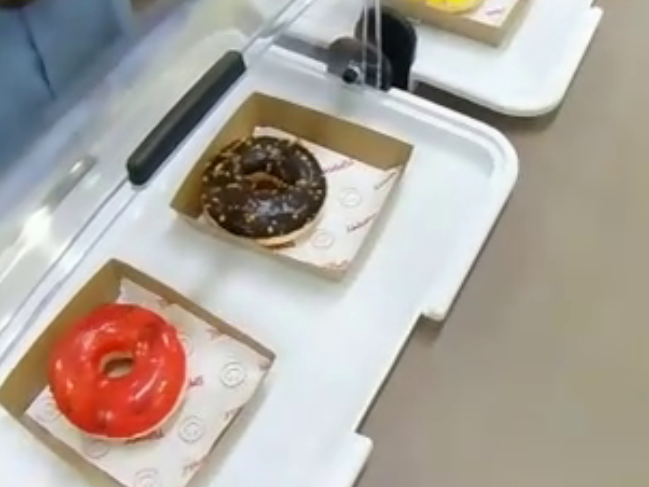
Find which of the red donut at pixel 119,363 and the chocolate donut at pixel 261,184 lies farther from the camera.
The chocolate donut.

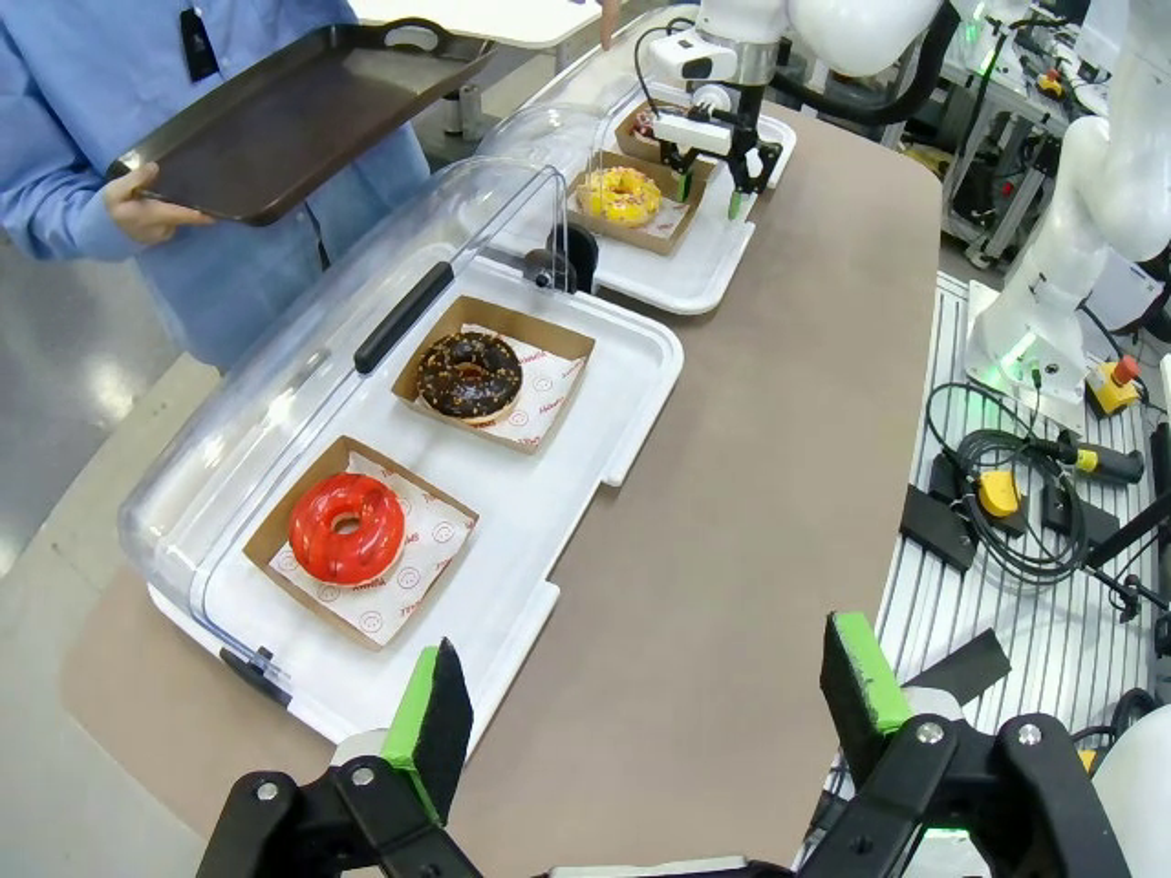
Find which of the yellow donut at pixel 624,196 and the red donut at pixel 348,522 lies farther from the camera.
The yellow donut.

